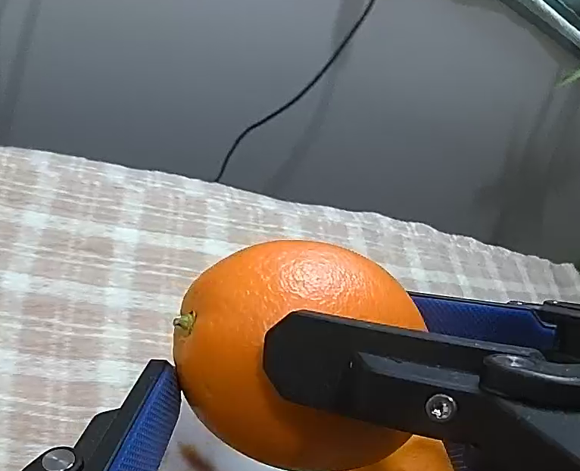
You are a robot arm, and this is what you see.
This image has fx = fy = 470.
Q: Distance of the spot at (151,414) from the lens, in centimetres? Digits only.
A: 9.2
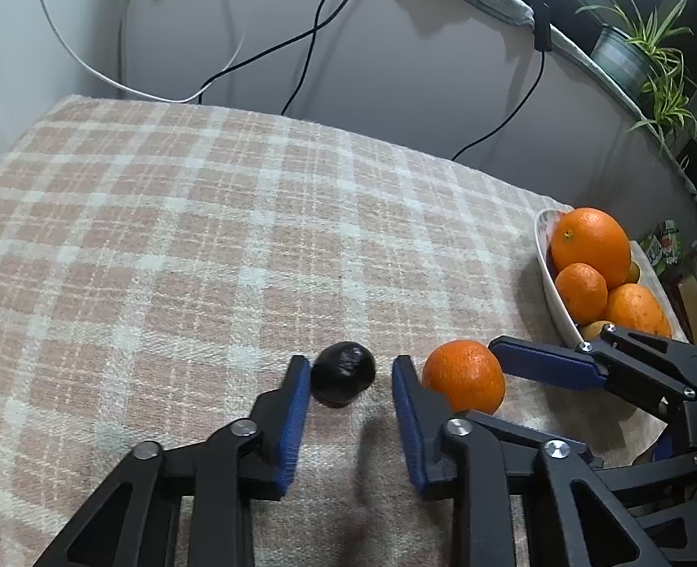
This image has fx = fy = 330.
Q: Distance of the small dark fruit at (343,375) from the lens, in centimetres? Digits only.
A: 11.2
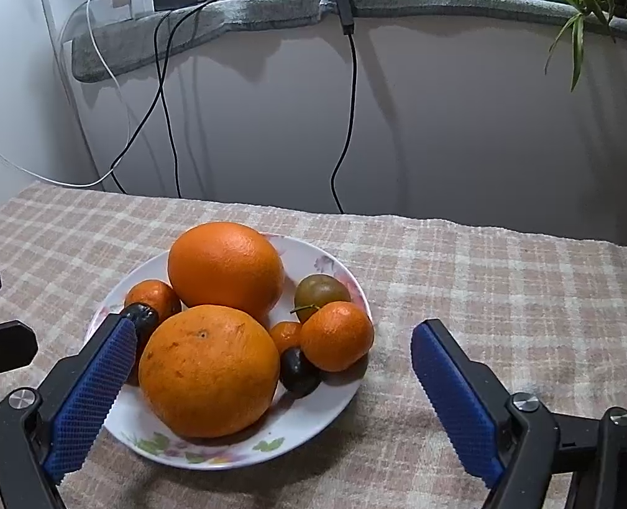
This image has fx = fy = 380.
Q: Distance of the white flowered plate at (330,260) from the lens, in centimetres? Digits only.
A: 25.7
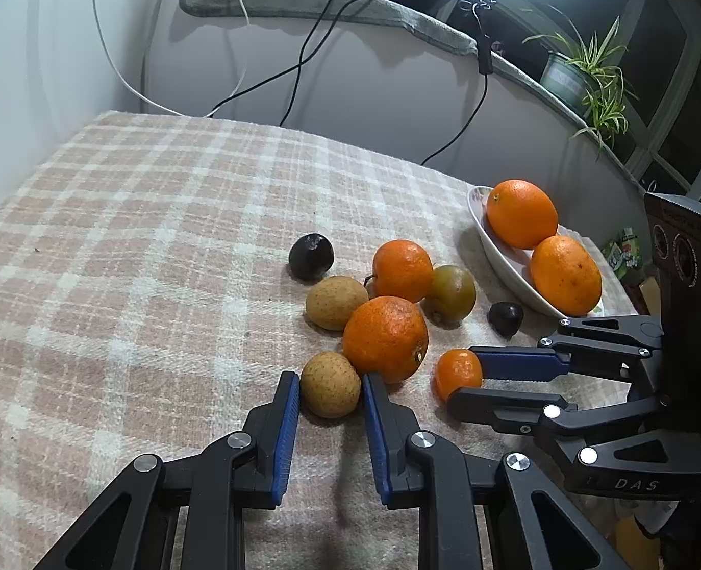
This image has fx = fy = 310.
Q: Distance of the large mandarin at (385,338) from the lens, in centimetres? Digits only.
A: 11.9
